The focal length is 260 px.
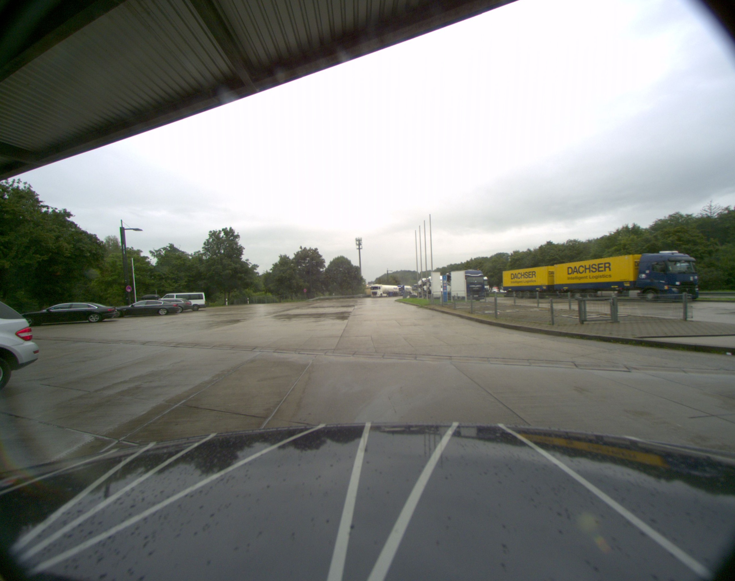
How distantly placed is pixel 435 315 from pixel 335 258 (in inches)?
2104

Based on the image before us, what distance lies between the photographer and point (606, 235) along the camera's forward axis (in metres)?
39.7

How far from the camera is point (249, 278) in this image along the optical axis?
4437 centimetres

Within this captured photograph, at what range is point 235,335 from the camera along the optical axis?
34.7 feet

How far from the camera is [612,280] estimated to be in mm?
23288

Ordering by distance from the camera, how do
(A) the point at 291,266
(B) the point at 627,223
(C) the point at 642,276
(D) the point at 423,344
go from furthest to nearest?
(A) the point at 291,266 > (B) the point at 627,223 > (C) the point at 642,276 > (D) the point at 423,344

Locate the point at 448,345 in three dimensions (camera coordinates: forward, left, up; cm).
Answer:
(761, -233, -153)

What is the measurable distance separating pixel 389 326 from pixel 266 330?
18.4 feet

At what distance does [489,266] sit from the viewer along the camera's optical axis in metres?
67.0

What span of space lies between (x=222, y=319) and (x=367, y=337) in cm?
1317

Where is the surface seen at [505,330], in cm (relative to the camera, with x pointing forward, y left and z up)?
(973, -515, -138)

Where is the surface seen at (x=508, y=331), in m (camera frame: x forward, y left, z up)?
(9.60, -5.18, -1.40)

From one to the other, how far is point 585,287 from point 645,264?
523 cm

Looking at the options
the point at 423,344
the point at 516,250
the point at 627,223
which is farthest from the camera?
the point at 516,250

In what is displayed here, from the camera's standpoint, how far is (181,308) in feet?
82.7

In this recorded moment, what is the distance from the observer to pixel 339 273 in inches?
2507

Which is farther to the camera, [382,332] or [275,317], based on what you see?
[275,317]

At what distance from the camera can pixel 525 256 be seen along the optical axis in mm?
55759

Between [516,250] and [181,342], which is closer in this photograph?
[181,342]

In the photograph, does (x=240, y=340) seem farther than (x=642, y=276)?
No

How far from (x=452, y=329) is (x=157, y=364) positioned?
9.55 meters

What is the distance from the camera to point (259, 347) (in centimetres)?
806

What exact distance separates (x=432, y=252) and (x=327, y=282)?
116 feet
